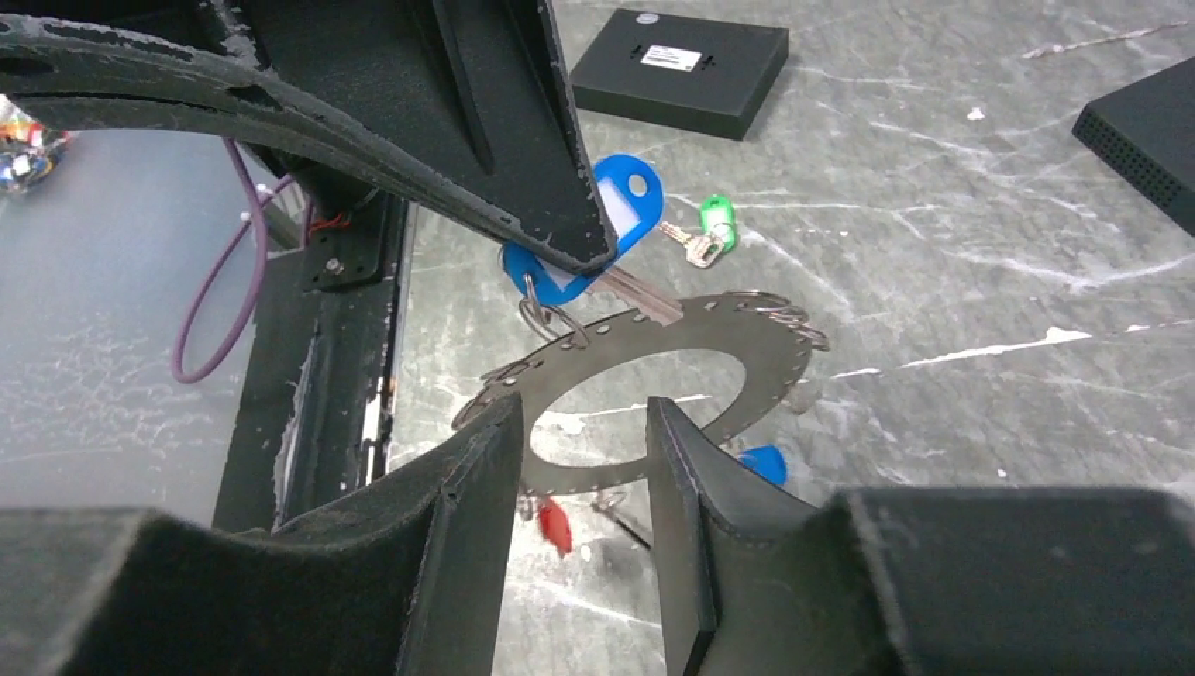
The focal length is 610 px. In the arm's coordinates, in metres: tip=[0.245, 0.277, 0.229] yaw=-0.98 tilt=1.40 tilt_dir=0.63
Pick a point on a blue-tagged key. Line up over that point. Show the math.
Blue-tagged key: at (624, 175)
Where the gripper would land: (688, 565)
Offset right in the image: about 0.015 m, ignoring height (the point only appears left of the landing spot because of the viewpoint)
Offset up in the image: about 0.056 m
Image right, in the arm's axes = (cos(yaw), sin(yaw)) = (cos(-0.98), sin(-0.98)) = (0.557, -0.830)
Image up, in the arm's axes = (-sin(yaw), cos(yaw)) = (0.830, 0.557)
Move = offset right * image right + offset up * image up = 0.015 * (0.557, -0.830) + 0.056 * (0.830, 0.557) = (0.055, 0.019) m
Target = tip + move = (0.245, 0.277) + (0.055, 0.019) = (0.300, 0.296) m
Length of the move = sqrt(0.055^2 + 0.019^2) = 0.058 m
Lined up before moving (within 0.02 m)? 0.058 >= 0.02, so no
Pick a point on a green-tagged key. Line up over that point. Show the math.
Green-tagged key: at (715, 207)
Where the gripper would land: (688, 565)
Offset right in the image: about 0.036 m
Offset up in the image: about 0.243 m
Image right, in the arm's axes = (cos(yaw), sin(yaw)) = (cos(-0.98), sin(-0.98)) = (0.557, -0.830)
Image up, in the arm's axes = (-sin(yaw), cos(yaw)) = (0.830, 0.557)
Move = offset right * image right + offset up * image up = 0.036 * (0.557, -0.830) + 0.243 * (0.830, 0.557) = (0.222, 0.105) m
Target = tip + move = (0.245, 0.277) + (0.222, 0.105) = (0.467, 0.382) m
Length of the move = sqrt(0.222^2 + 0.105^2) = 0.246 m
Lined up before moving (within 0.02 m)? 0.246 >= 0.02, so no
